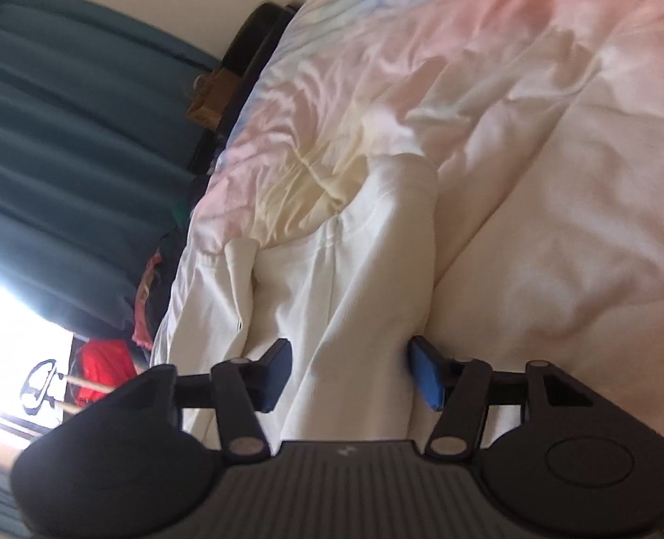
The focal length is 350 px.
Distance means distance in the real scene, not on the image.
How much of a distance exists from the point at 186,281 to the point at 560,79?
59.0 centimetres

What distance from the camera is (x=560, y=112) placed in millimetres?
135

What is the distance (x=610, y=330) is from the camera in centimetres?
9.2

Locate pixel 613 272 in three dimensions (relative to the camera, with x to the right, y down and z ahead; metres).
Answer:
(0.102, 0.001, 0.096)

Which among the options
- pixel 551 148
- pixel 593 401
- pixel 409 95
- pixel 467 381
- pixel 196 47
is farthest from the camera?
pixel 196 47

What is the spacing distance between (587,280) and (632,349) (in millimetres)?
33

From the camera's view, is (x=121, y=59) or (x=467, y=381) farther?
(x=121, y=59)

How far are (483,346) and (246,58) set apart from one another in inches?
67.07

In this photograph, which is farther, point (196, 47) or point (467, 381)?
point (196, 47)

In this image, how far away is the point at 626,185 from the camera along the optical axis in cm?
9.8

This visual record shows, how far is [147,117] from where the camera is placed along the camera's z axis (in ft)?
4.83

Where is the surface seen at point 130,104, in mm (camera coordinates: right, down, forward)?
(-1034, -831, 1413)

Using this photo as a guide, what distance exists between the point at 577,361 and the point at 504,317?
0.04 metres

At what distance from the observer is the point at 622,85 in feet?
0.34

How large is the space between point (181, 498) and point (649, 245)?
150 mm

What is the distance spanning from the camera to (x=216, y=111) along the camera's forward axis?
139.3 centimetres

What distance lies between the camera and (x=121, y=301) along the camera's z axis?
1409 mm

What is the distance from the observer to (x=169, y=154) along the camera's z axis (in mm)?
1548

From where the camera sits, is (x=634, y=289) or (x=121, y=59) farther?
(x=121, y=59)

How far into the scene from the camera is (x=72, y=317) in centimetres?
128.8

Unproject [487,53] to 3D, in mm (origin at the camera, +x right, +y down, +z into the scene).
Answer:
(102, -145, 183)

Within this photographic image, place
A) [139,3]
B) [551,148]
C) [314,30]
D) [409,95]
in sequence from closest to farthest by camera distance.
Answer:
[551,148], [409,95], [314,30], [139,3]

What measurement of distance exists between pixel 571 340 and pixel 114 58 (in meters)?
2.08
